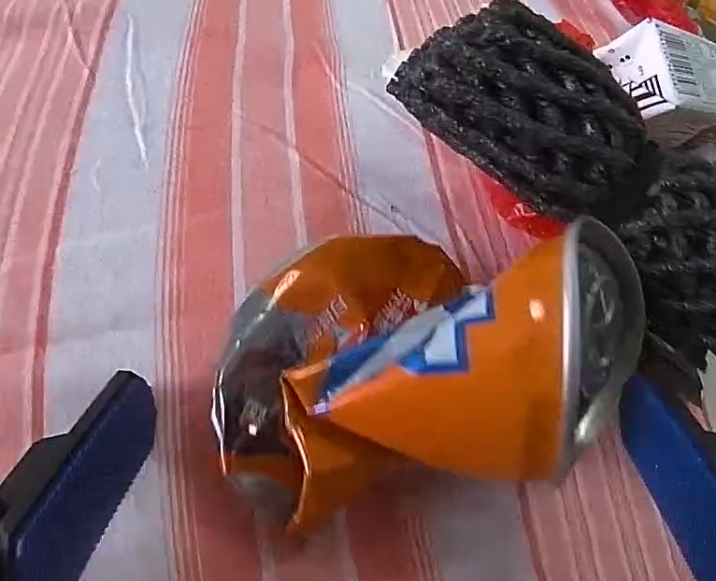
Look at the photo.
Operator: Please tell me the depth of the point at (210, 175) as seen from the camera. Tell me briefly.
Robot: Its depth is about 152 millimeters.
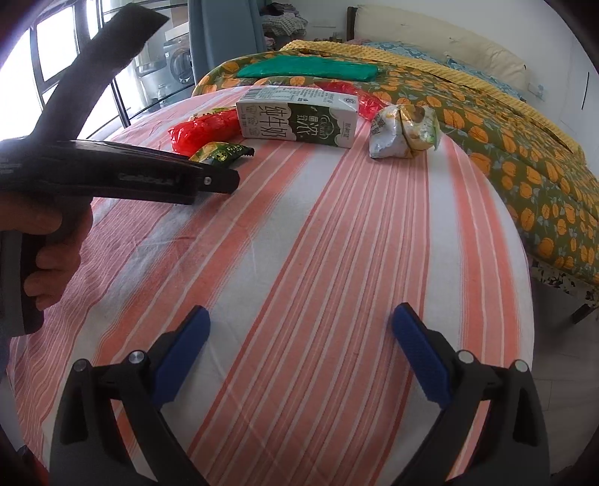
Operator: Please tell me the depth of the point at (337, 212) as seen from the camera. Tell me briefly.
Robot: Its depth is about 158 millimeters.
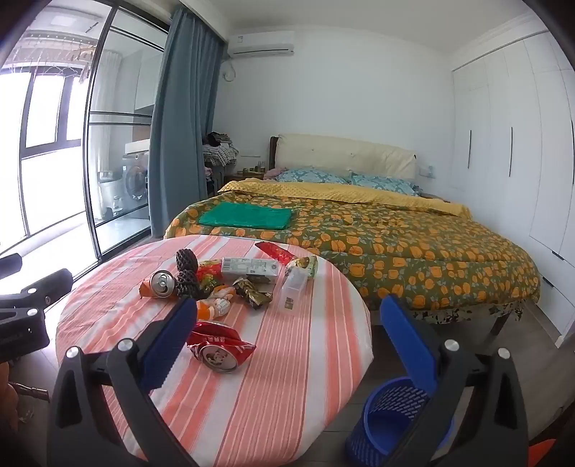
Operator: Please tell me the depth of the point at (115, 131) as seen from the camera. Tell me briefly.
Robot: Its depth is about 2147 millimeters.
